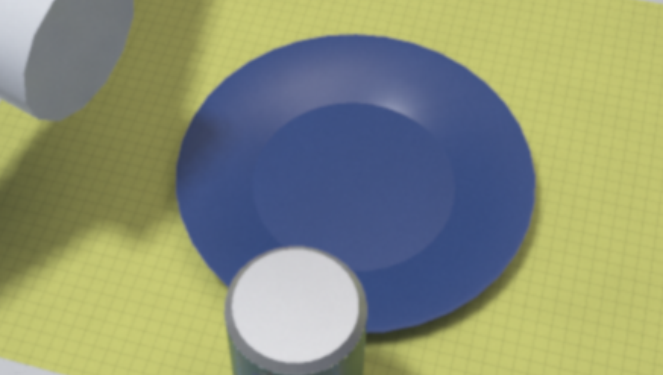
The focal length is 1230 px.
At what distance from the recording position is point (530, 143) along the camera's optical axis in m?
0.767

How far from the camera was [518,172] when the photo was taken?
73.7cm

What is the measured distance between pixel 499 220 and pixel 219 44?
0.737ft

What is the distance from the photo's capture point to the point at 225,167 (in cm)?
74.4

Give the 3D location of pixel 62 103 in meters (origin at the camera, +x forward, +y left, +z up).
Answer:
(0.615, 0.136, 0.042)

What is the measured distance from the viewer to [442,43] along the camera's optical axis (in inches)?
31.94

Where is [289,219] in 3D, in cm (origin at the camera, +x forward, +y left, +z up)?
(73.1, 2.5, -1.9)

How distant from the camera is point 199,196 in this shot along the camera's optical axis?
72.7cm

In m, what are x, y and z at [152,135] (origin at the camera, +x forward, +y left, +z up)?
(0.769, 0.113, 0.032)

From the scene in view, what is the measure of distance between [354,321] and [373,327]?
0.383 feet

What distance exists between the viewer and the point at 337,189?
2.438 ft

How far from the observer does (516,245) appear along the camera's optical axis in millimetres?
707

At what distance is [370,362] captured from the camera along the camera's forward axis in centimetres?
68.6

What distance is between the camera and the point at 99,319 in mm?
698
